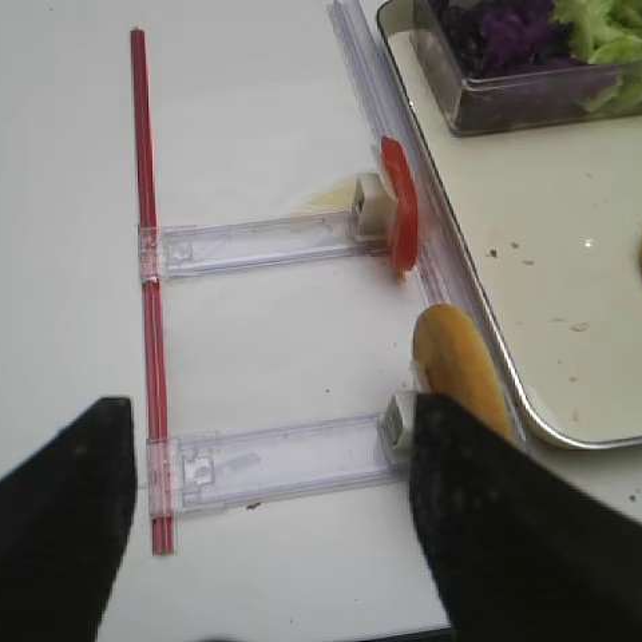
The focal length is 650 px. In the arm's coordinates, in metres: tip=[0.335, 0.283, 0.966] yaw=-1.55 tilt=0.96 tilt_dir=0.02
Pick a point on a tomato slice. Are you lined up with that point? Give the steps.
Tomato slice: at (400, 220)
Where the gripper would land, going straight down: (271, 611)
Error right in the picture ≈ 0.073 m
Error up in the picture ≈ 0.186 m
Picture right, in the arm's axes = (cos(yaw), sin(yaw)) = (cos(-1.55), sin(-1.55)) = (0.021, -1.000)
Picture up, in the arm's axes = (-sin(yaw), cos(yaw)) = (1.000, 0.021)
Move = error right × picture right + error up × picture up = 0.073 × (0.021, -1.000) + 0.186 × (1.000, 0.021) = (0.188, -0.069) m
Goal = tip + move = (0.335, 0.283) + (0.188, -0.069) = (0.523, 0.214) m
Distance to move = √(0.188² + (-0.069)²) = 0.200 m
Lined up (within 0.02 m)? 0.200 ≥ 0.02, so no
